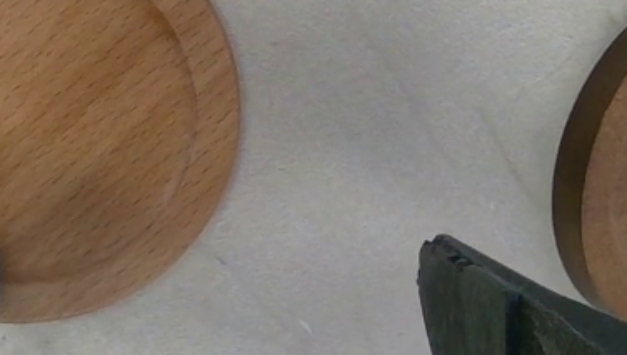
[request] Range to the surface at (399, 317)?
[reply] 20.0 cm
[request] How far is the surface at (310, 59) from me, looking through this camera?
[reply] 16.9 cm
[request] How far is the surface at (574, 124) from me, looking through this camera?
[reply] 20.1 cm
